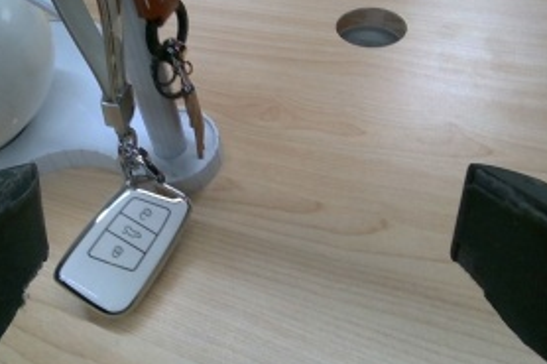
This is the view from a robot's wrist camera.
Operator: Grasp planning: width of the fob at x=111, y=264? Give it in millimeters. A rough figure will do.
Robot: 39 mm
Operator: From where this photo was taken, how far away is the fob at x=111, y=264? Give it in millimeters. A rough figure will do.
Robot: 195 mm
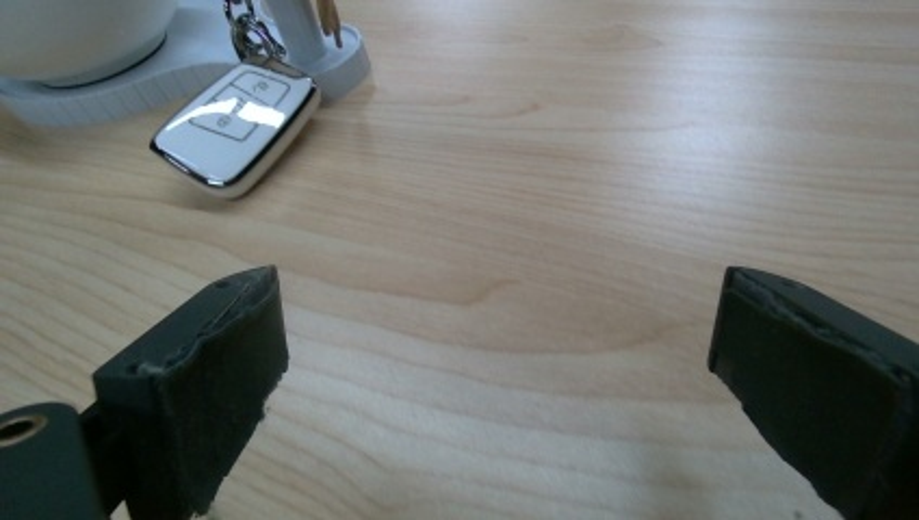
Operator: From where this photo was taken, how far away is the fob at x=230, y=133? Give it in millimeters. A rough figure will do.
Robot: 189 mm
